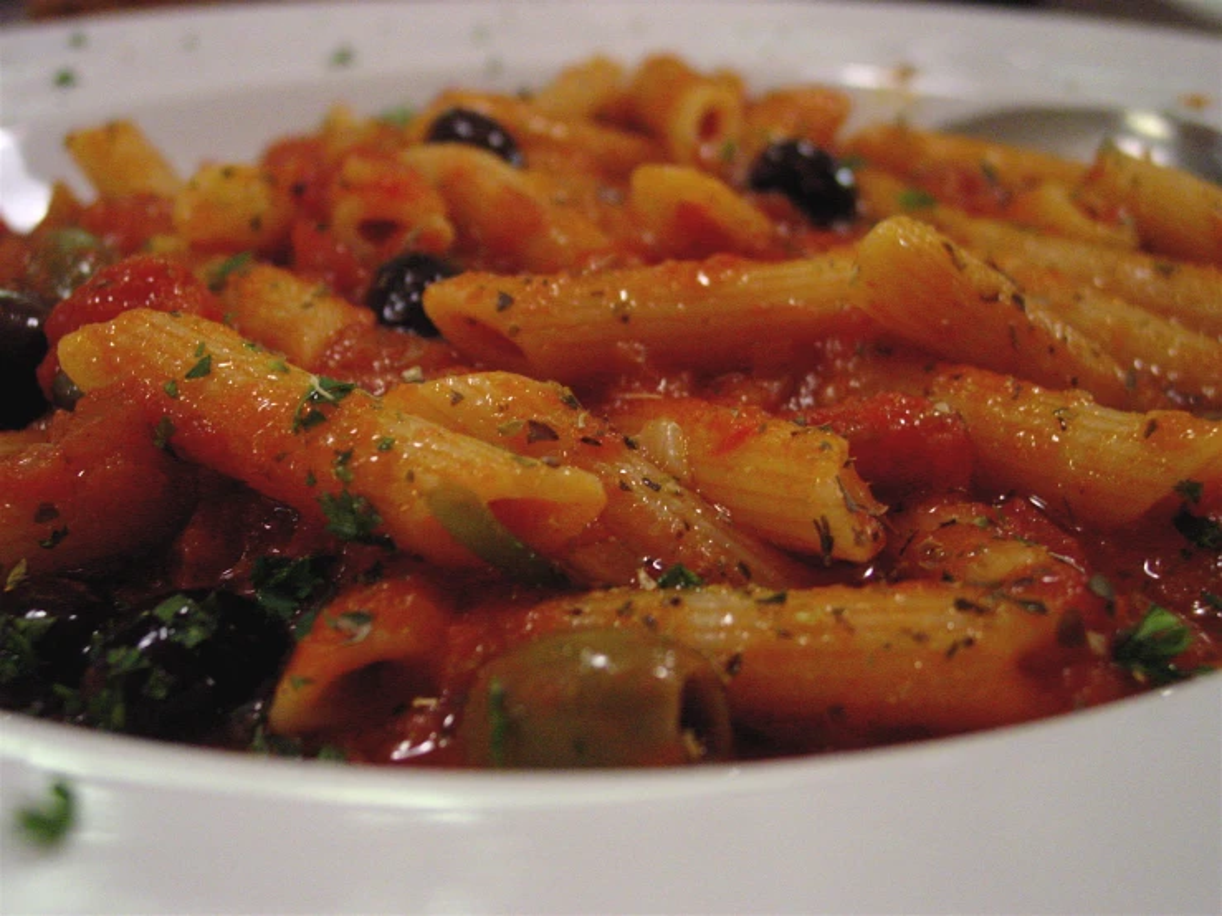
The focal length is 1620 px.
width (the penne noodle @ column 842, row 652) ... 10 mm
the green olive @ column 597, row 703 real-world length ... 18 mm
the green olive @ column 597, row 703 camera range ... 110 mm
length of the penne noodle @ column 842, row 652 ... 44 mm
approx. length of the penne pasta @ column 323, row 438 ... 42 mm
